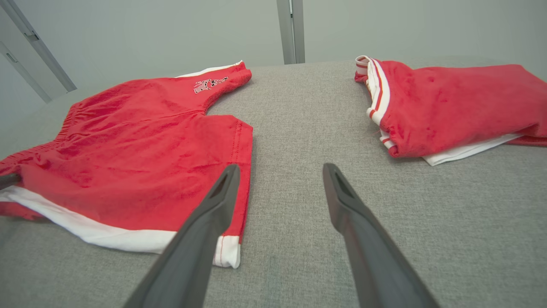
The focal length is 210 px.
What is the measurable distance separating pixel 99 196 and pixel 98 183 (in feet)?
0.08

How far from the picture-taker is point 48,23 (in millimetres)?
639

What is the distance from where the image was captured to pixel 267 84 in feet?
1.02

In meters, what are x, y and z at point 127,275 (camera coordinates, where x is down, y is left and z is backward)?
(0.091, 0.107, -0.150)

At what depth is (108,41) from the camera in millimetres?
661

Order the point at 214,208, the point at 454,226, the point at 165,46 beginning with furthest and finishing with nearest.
1. the point at 165,46
2. the point at 454,226
3. the point at 214,208

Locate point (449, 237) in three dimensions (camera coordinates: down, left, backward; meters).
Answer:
(0.056, -0.116, -0.134)

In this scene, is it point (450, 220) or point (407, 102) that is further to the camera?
point (407, 102)

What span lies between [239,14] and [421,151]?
59.3cm

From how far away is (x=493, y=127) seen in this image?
165mm

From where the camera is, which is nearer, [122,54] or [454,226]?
[454,226]

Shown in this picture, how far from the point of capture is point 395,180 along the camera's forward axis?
166 millimetres

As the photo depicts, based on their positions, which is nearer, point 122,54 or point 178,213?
point 178,213

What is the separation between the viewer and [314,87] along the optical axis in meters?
0.29

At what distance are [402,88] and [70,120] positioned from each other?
1.347 feet

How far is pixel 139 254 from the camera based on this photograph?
15.7 centimetres

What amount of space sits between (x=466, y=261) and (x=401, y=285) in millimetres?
114

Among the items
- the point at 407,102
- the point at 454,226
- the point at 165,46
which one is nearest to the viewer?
the point at 454,226

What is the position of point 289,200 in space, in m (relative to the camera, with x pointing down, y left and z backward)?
(0.039, -0.013, -0.167)

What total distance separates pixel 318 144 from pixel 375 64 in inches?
5.25

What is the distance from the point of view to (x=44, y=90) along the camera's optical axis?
0.72m

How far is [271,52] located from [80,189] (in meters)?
0.58

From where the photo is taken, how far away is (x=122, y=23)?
0.61m
